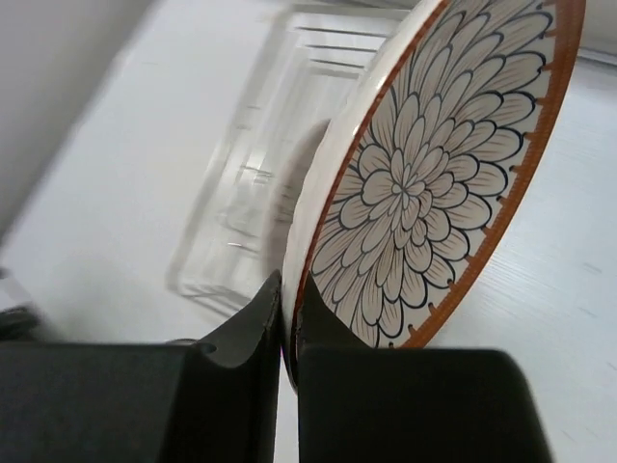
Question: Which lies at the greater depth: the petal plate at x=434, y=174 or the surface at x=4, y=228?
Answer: surface at x=4, y=228

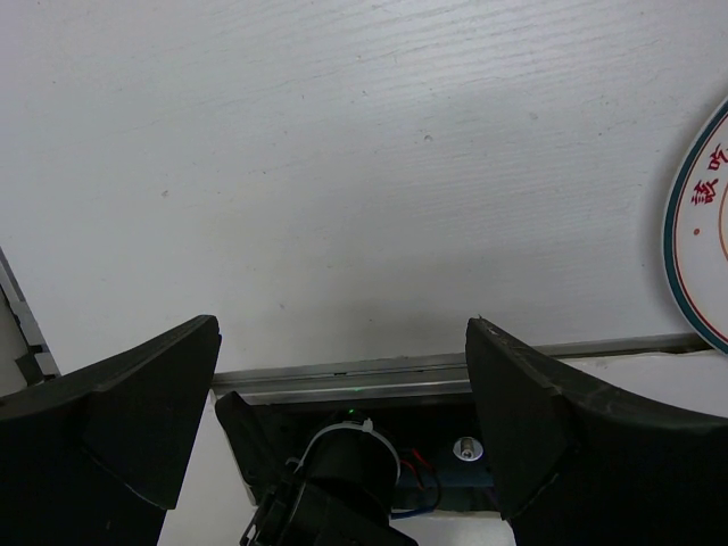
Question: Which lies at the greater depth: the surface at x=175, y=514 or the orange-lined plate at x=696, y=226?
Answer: surface at x=175, y=514

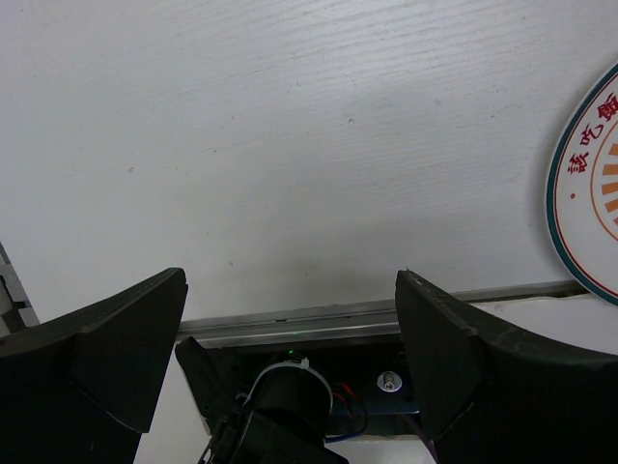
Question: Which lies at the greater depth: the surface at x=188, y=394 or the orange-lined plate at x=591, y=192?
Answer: surface at x=188, y=394

